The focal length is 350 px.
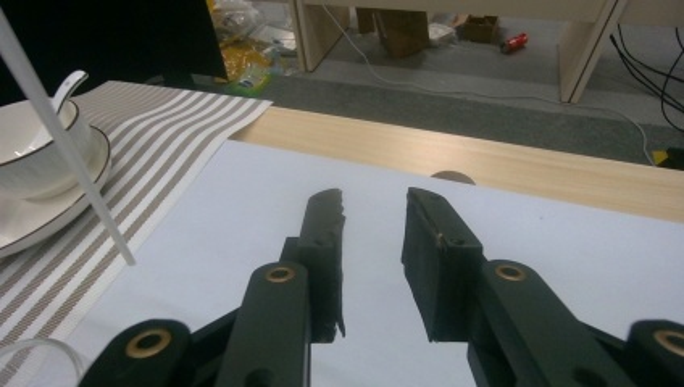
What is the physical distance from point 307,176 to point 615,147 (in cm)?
139.6

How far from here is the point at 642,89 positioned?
149.1 centimetres

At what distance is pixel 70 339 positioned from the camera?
25.8cm

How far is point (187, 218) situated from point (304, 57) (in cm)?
156.9

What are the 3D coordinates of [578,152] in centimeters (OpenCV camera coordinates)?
(86.3, -15.3, 127.2)

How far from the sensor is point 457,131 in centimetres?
139.8

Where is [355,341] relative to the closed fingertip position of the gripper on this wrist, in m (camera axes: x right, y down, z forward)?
(0.001, 0.094, 0.128)

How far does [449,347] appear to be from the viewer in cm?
23.2

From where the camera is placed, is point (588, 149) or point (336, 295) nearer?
point (336, 295)

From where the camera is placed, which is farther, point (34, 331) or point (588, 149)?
point (588, 149)

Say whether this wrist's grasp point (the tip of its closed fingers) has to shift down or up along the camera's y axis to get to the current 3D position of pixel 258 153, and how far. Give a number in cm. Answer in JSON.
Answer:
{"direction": "up", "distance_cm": 5.0}

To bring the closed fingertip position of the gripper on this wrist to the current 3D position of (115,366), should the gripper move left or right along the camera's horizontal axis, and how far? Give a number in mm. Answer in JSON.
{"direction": "left", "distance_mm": 42}

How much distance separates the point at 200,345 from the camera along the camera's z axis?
0.06 metres

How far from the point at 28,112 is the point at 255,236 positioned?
0.28 meters

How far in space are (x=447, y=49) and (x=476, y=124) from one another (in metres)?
0.65

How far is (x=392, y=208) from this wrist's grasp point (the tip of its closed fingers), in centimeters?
20.5

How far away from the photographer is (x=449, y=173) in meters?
0.36

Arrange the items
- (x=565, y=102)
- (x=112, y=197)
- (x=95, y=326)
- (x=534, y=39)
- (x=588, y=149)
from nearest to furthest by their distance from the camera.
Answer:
(x=95, y=326) < (x=112, y=197) < (x=588, y=149) < (x=565, y=102) < (x=534, y=39)

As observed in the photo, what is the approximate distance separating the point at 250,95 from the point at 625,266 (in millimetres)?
1615

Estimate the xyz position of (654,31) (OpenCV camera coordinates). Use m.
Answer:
(1.595, -0.833, 1.785)

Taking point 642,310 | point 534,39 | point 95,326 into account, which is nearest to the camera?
point 642,310

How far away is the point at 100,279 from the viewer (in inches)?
11.40

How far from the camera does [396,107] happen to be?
5.020ft

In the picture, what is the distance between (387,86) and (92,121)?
54.44 inches

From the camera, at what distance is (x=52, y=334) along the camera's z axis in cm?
26.1

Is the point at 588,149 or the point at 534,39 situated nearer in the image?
the point at 588,149

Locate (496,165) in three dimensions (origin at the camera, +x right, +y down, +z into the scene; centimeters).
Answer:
(16.1, -3.0, 36.7)
